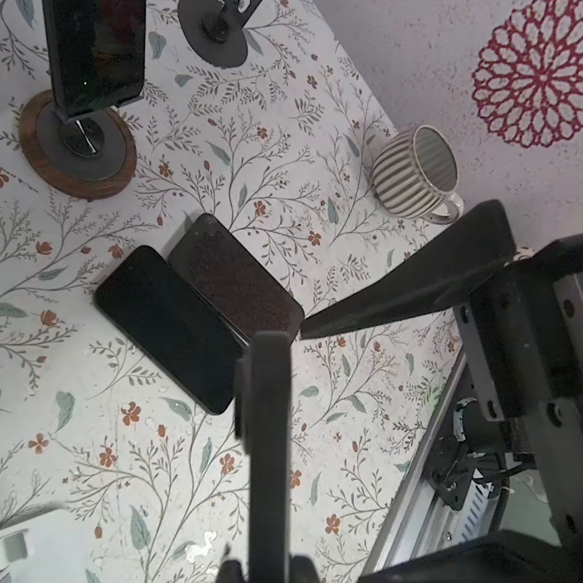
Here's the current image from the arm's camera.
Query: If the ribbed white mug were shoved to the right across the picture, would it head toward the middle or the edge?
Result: The edge
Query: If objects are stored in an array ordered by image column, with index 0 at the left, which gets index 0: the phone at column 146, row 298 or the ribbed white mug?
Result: The phone
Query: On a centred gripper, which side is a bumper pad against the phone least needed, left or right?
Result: Right
